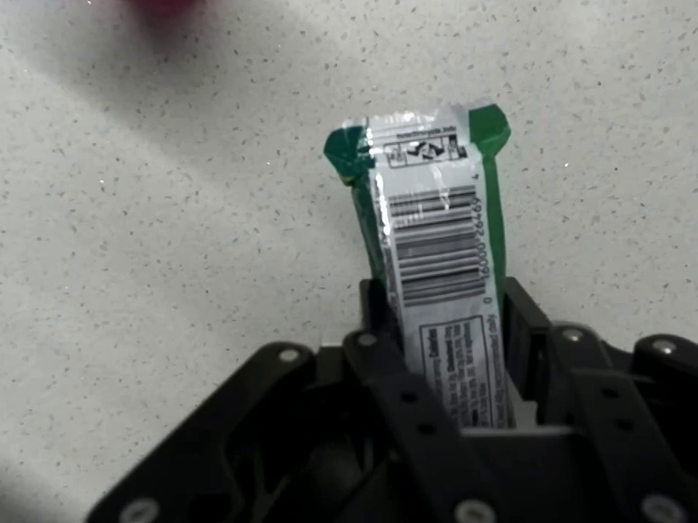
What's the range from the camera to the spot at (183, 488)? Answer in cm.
around 8.2cm
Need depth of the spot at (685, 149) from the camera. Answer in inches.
around 10.4in
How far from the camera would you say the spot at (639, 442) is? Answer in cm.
around 8.3cm
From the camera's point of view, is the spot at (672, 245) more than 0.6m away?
no
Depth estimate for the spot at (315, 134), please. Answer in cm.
around 27.6cm
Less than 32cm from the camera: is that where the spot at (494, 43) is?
yes
